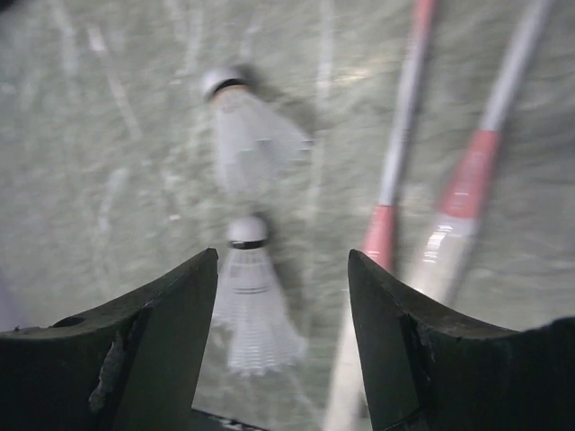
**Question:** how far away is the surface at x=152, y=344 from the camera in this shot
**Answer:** about 8.2 centimetres

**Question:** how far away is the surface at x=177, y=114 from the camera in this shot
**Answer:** about 28.1 centimetres

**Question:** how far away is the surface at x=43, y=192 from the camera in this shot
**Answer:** about 43.6 centimetres

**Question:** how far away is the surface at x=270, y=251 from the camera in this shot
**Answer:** about 28.6 centimetres

